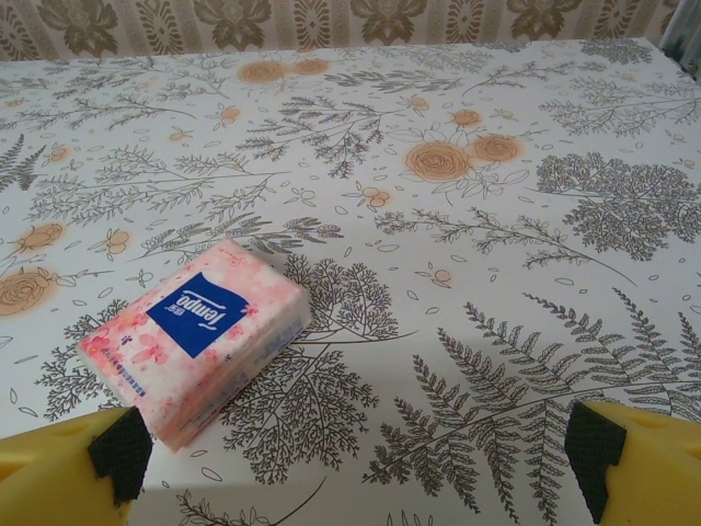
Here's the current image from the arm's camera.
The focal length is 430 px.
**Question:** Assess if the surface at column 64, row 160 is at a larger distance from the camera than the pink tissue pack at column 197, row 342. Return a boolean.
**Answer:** True

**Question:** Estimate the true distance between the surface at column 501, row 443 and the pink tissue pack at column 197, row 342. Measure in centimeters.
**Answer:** 11.9

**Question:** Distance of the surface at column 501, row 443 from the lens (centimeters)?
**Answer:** 15.9

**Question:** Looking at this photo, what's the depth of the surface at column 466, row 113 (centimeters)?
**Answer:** 30.7

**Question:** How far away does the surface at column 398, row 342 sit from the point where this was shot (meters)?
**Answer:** 0.188

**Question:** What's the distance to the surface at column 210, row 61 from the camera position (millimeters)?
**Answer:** 372

